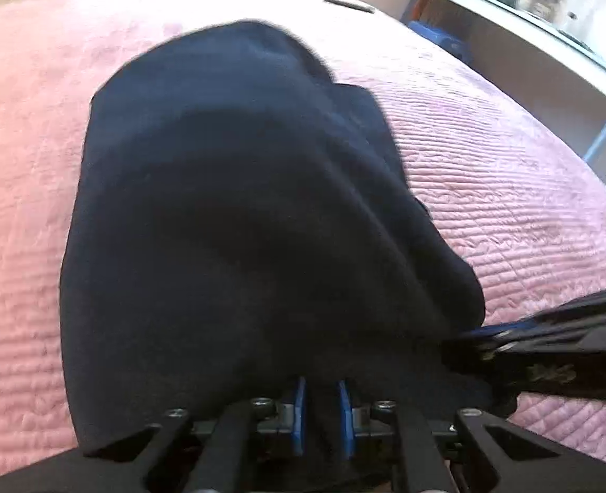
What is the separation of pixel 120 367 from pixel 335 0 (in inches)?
52.89

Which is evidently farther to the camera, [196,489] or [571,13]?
[571,13]

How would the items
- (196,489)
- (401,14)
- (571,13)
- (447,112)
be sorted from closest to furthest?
(196,489) → (447,112) → (571,13) → (401,14)

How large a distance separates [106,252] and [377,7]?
2.250m

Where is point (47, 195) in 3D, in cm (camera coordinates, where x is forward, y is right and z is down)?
(27.8, -21.4, -4.8)

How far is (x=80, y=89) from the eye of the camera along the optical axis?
42.4 centimetres

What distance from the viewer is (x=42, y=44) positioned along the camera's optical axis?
0.545m

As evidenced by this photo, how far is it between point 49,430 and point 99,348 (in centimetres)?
8.7

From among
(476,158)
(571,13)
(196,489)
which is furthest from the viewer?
(571,13)

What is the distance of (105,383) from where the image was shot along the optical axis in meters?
0.126

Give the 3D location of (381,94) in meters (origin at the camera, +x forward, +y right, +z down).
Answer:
(0.552, 0.115, -0.231)

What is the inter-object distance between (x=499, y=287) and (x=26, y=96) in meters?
0.597

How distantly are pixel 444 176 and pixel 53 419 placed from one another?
42.0 centimetres

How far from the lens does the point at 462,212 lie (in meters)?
0.372

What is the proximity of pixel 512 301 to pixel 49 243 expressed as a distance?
0.370 metres

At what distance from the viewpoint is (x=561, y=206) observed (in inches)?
17.63

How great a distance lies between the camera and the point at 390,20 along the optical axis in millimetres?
1078

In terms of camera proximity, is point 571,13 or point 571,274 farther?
point 571,13

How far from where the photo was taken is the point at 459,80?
74.3 cm

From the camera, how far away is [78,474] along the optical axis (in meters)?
0.059

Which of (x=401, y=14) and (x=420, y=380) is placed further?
(x=401, y=14)

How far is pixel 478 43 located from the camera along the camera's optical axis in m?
1.956

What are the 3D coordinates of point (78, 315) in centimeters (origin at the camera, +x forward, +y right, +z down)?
(13.6, -8.9, 2.5)
